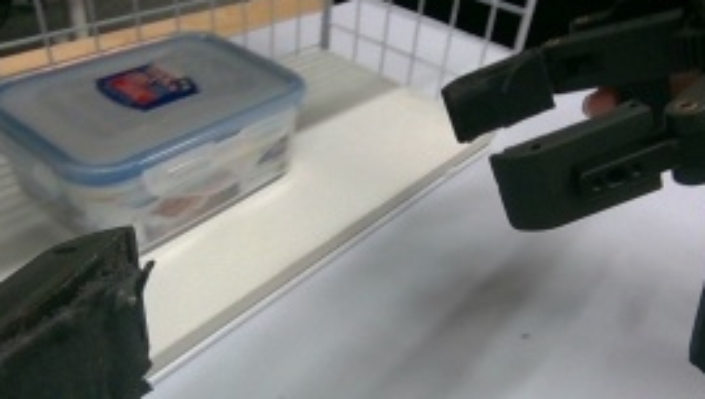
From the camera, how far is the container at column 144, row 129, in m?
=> 0.227
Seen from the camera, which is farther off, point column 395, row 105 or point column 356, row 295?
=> point column 395, row 105
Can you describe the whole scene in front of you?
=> A clear plastic container with a blue-rimmed lid sits on a white board, with a wire rack behind it. Black gripper parts show at the lower left and on the right. Below the board is a pale, smooth surface.
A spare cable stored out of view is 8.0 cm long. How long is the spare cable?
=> 8.0 cm
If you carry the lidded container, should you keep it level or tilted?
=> Level
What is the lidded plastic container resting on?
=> A white board
